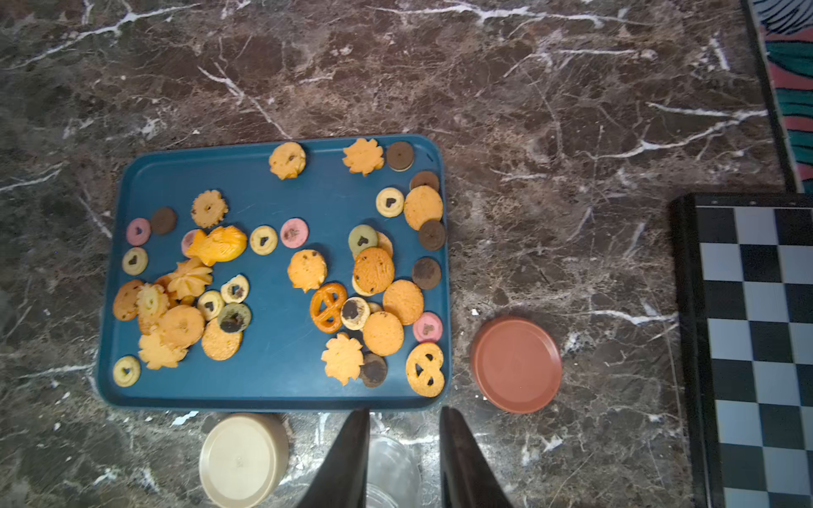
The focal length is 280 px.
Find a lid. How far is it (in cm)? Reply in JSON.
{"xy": [515, 352], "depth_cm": 26.9}
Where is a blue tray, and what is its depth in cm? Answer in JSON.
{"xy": [272, 378], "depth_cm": 30.0}
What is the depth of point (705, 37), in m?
0.319
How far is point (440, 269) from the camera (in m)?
0.296
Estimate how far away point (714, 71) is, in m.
0.312
